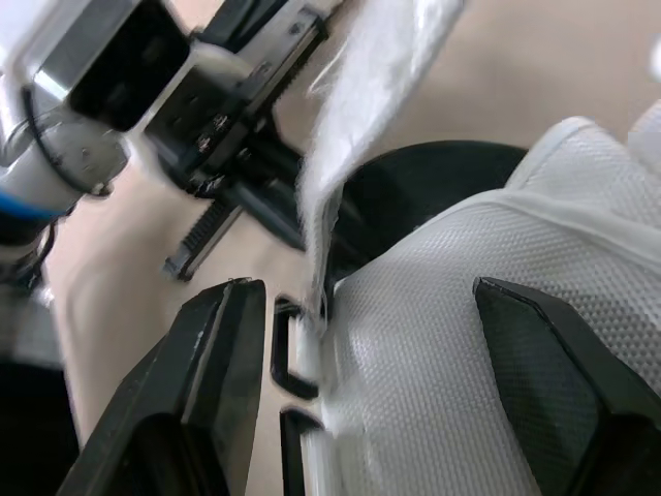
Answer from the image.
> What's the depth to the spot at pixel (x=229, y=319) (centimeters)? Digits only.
7.1
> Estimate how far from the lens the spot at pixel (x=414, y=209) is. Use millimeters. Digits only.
137
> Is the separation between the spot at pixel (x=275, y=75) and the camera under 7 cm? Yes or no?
no
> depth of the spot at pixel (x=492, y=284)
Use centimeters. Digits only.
8.9
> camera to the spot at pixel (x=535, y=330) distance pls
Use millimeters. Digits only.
72
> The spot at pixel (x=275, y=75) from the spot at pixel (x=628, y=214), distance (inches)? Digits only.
4.9
